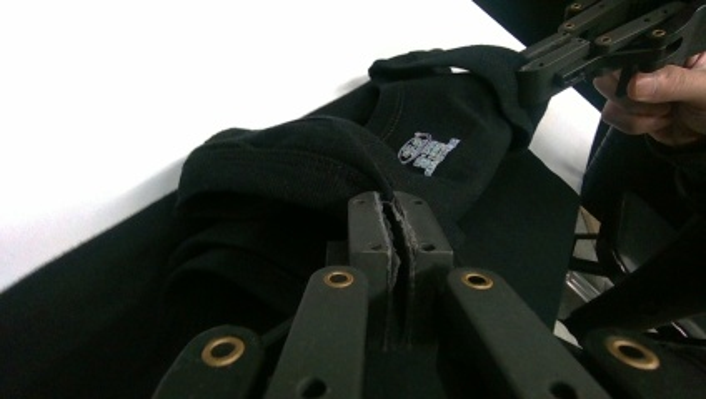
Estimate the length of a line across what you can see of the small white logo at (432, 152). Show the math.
True size: about 2.0 cm
Edges: (414, 137), (442, 161)
Apparent size = sqrt((442 - 414)^2 + (161 - 137)^2) = 37 px
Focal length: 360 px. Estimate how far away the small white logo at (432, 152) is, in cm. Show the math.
Depth = focal length * true size / apparent size = 360 * 2.0 / 37 = 19.5 cm
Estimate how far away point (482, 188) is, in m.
0.18
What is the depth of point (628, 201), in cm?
92.8
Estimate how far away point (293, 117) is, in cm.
22.4
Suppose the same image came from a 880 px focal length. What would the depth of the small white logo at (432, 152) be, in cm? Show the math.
Depth = focal length * true size / apparent size = 880 * 2.0 / 37 = 47.6 cm
